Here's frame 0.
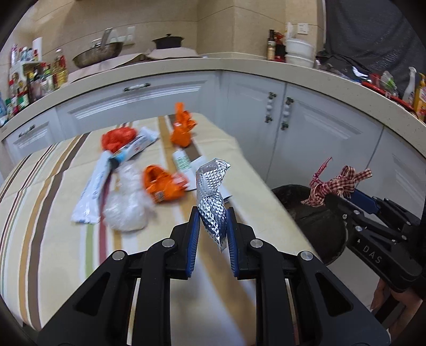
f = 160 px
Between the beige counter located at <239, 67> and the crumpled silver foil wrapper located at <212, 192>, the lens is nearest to the crumpled silver foil wrapper.
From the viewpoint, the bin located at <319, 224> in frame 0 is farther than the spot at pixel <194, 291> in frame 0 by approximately 296 millimeters.
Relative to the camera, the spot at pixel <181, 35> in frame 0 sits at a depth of 916 millimeters.
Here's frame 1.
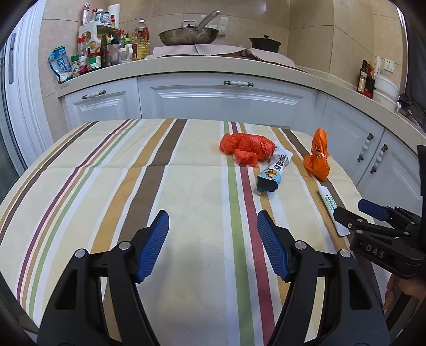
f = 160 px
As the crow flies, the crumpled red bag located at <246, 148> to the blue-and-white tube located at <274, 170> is 72 millimeters.
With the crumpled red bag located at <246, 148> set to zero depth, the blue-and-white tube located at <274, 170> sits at -55 millimeters.
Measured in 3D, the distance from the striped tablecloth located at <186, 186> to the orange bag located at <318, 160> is 218 millimeters.
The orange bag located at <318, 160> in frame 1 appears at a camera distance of 236 millimeters.
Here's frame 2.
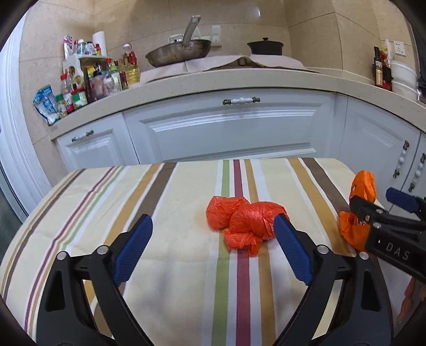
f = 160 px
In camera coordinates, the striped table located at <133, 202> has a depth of 242 millimeters.
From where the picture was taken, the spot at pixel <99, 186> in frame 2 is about 296 millimeters away.
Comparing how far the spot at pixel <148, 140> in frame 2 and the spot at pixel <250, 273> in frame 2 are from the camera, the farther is the spot at pixel <148, 140> in frame 2.
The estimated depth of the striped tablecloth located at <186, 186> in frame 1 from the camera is 222 millimeters.
